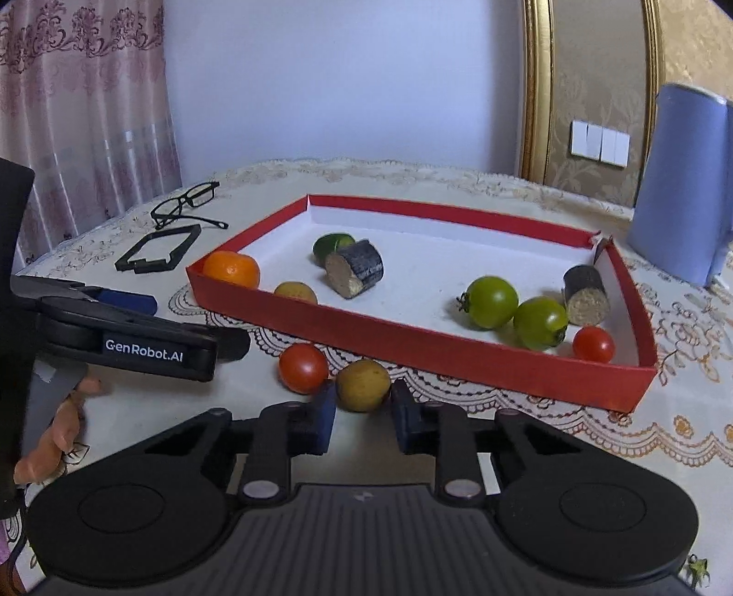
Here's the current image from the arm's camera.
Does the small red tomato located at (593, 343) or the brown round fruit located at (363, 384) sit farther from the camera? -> The small red tomato.
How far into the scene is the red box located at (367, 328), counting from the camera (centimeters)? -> 18.2 cm.
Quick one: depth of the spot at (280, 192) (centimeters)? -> 52.6 cm.
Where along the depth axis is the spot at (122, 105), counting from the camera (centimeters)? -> 84.2 cm.
